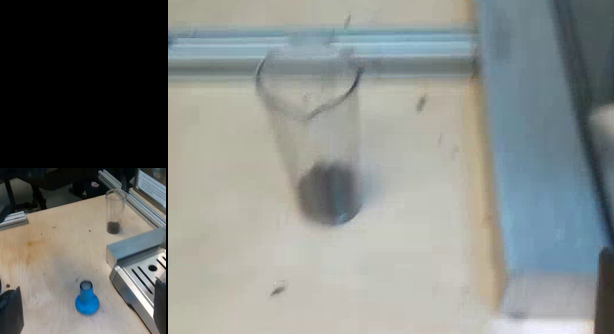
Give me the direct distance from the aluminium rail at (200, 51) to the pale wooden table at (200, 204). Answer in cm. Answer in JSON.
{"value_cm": 11.4}
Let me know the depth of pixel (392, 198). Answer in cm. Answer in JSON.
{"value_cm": 43.0}
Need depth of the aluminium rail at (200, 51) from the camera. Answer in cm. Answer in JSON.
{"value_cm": 47.7}
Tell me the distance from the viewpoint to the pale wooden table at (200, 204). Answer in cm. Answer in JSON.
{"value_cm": 42.8}
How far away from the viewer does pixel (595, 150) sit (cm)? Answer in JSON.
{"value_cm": 38.9}
